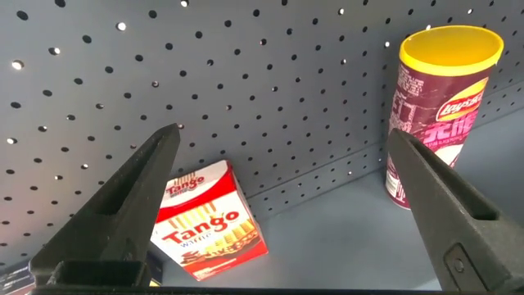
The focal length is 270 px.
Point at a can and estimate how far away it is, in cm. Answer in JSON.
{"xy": [450, 53], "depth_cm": 21.7}
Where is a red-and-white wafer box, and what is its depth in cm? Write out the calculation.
Position in the image: (206, 230)
Edge pixels: (154, 243), (247, 205)
Size in pixels = sqrt((247 - 154)**2 + (243 - 205)**2) = 100 px
Real size ~ 10.0 cm
Depth = focal length * real size / size in pixels = 270 * 10.0 / 100 = 27.0 cm
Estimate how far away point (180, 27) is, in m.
0.210
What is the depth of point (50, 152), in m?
0.237
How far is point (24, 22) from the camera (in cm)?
17.9
